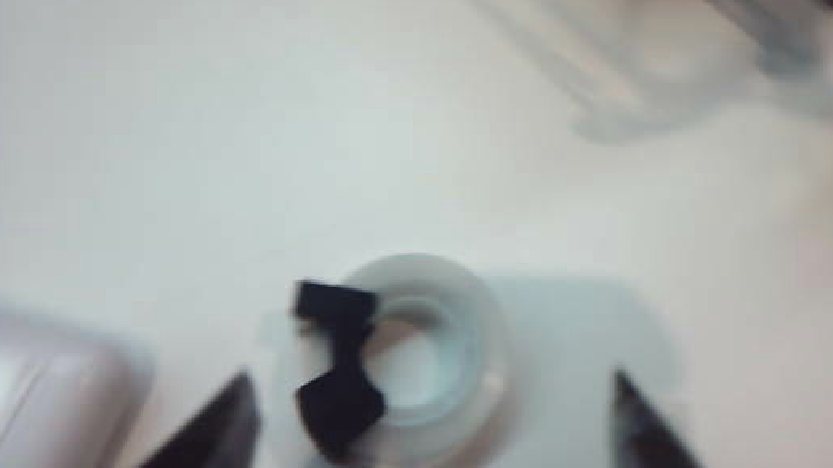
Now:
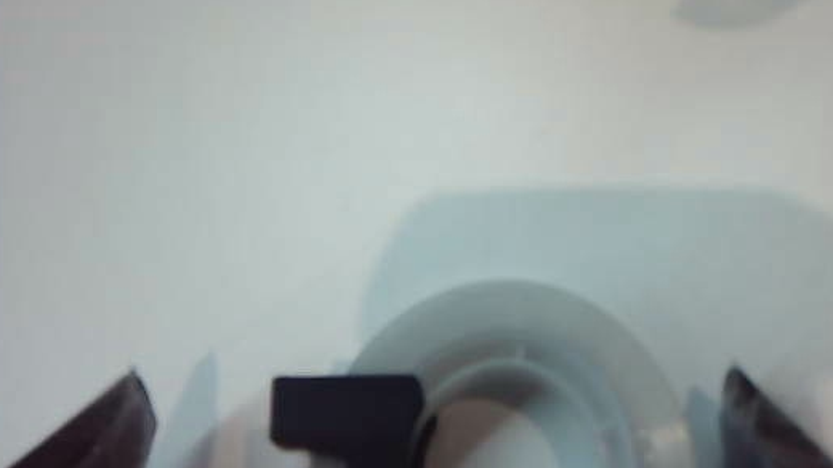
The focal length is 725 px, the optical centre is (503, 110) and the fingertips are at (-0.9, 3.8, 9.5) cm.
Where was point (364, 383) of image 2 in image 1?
[348, 292]
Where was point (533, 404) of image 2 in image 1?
[430, 328]
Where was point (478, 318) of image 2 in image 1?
[413, 273]
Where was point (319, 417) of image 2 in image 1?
[321, 305]
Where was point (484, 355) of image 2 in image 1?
[416, 292]
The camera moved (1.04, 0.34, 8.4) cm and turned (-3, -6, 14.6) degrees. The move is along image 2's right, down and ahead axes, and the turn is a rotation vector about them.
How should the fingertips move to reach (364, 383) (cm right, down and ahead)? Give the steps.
Match in image 1: (348, 292)
Lens distortion: small
Corrected for the turn = (348, 292) rotated by (3, 6, -14.6) degrees = (471, 273)
Parallax in y = 273 - 383 = -110 px
Pixels from centre = 273 - 110 = 163 px
Depth = (focal length * move down - pixels from centre * move ahead) / parallax = (725 * 0.34 - 163 * 8.4) / (-110) = (246.5 - 1369.2) / (-110) = -1122.7 / (-110) = 10.2 cm
Right of the camera = (x - centre x) * depth / focal length = (364 - 503) * 10.2 / 725 = -2.0 cm
Down from the camera = (y - centre y) * depth / focal length = (383 - 110) * 10.2 / 725 = 3.8 cm
Offset = (right, down, depth) - fingertips = (-2.0, 3.8, 10.2) - (-0.9, 3.8, 9.5) = (-1.1, 0.0, 0.7) cm
Between the fingers? maybe
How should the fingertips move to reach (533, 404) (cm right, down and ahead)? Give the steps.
Match in image 1: (430, 328)
Lens distortion: small
Corrected for the turn = (430, 328) rotated by (3, 6, -14.6) degrees = (557, 289)
Parallax in y = 289 - 404 = -115 px
Pixels from centre = 289 - 110 = 179 px
Depth = (focal length * move down - pixels from centre * move ahead) / parallax = (725 * 0.34 - 179 * 8.4) / (-115) = (246.5 - 1503.6) / (-115) = -1257.1 / (-115) = 10.9 cm
Right of the camera = (x - centre x) * depth / focal length = (533 - 503) * 10.9 / 725 = 0.5 cm
Down from the camera = (y - centre y) * depth / focal length = (404 - 110) * 10.9 / 725 = 4.4 cm
Offset = (right, down, depth) - fingertips = (0.5, 4.4, 10.9) - (-0.9, 3.8, 9.5) = (1.4, 0.6, 1.4) cm
Between the fingers? maybe
